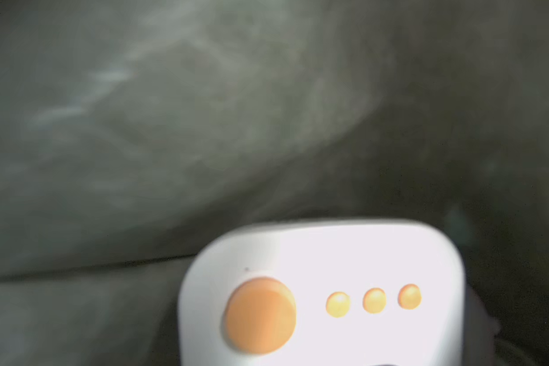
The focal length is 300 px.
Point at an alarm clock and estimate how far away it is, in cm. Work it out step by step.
Location: (322, 310)
Edge pixels: (179, 340), (462, 340)
Size in the image = 462 - 179 = 283 px
Physical size ~ 6.3 cm
Distance from the camera = focal length * physical size / size in the image = 300 * 6.3 / 283 = 6.7 cm
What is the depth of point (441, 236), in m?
0.070
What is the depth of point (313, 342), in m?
0.065
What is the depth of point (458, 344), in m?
0.070
